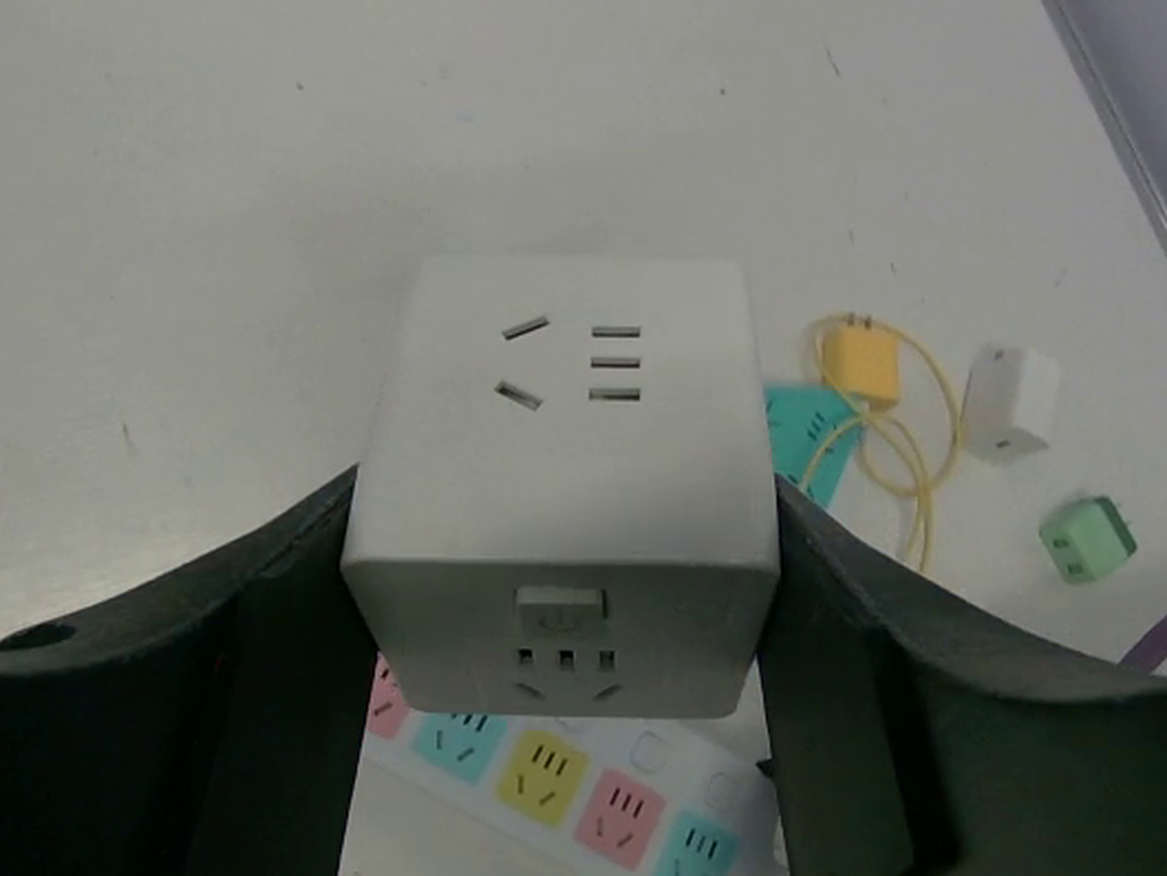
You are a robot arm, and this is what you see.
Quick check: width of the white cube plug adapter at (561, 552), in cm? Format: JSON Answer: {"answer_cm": 5.6}
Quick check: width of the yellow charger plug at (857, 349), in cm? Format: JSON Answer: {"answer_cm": 5.0}
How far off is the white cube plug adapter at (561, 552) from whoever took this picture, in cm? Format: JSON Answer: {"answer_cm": 11.1}
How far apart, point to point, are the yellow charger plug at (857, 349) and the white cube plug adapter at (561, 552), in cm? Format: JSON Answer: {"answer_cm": 45.3}
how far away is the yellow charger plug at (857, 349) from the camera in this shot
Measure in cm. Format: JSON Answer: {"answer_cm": 53.3}
